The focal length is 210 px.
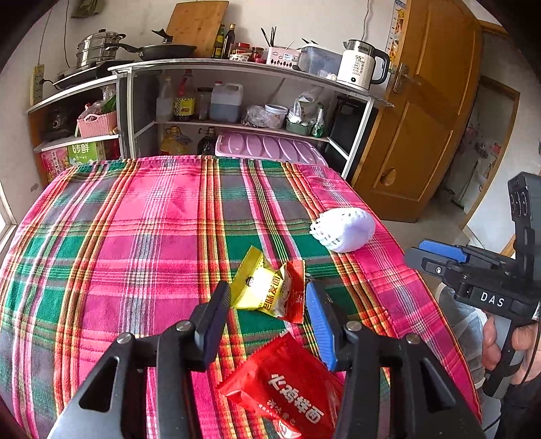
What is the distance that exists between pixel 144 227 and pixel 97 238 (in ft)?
0.202

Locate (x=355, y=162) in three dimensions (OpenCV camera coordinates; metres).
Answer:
(0.489, -0.390, 1.041)

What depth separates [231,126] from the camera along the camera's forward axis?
967mm

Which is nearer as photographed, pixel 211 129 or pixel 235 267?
pixel 235 267

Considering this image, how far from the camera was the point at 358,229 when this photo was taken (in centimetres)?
20.9

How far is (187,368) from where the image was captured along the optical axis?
5.6 cm

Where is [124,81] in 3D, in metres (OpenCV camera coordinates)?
(-0.555, -0.587, 0.499)

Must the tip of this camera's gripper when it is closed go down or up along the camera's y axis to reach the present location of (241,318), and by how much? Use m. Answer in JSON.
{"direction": "down", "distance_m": 0.035}

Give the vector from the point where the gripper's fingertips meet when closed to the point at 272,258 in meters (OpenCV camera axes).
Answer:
(0.006, -0.008, 0.082)

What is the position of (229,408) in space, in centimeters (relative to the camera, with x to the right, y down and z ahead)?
(-2.6, 12.0, 10.2)

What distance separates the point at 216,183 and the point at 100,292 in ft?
0.709

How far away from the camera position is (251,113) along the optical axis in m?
0.957

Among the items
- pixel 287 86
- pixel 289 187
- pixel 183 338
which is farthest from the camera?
pixel 287 86

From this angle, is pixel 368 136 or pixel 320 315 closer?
pixel 320 315

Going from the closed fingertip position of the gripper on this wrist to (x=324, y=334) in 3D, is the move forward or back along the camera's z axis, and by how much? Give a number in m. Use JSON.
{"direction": "back", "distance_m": 0.054}

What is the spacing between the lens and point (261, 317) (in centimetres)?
16.2

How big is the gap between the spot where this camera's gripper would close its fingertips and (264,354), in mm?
53

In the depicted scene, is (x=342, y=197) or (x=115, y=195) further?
(x=342, y=197)

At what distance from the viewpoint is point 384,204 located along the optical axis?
119.6 cm

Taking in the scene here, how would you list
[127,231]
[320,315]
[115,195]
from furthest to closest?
1. [115,195]
2. [127,231]
3. [320,315]

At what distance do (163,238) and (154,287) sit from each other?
6.0 cm

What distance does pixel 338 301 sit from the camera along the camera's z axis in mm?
186

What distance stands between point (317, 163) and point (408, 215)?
3.007 ft

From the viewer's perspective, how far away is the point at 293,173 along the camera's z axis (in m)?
0.361

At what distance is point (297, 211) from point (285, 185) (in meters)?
0.069

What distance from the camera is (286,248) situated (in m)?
0.226

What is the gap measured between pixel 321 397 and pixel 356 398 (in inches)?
3.87
